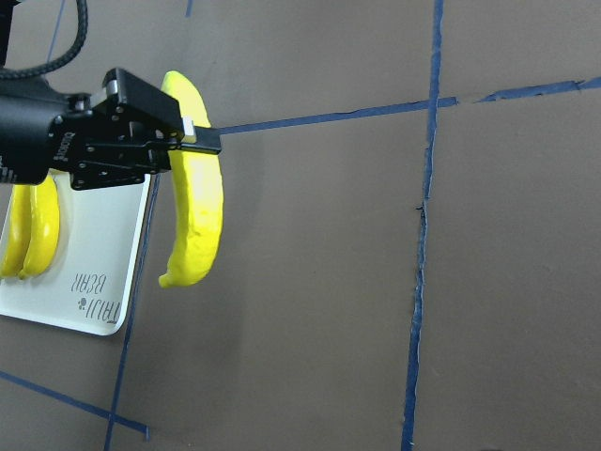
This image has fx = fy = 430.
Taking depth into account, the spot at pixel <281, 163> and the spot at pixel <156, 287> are 24.6 cm apart.
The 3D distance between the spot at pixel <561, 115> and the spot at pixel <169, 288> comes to 49.1 cm.
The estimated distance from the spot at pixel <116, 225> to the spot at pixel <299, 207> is 32.4 cm.
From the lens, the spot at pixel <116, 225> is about 66.8 cm away.
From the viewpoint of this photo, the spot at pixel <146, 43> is 73.6 cm away.
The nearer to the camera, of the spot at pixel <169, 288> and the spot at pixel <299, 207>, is the spot at pixel <299, 207>.
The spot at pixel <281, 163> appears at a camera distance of 53.5 cm.
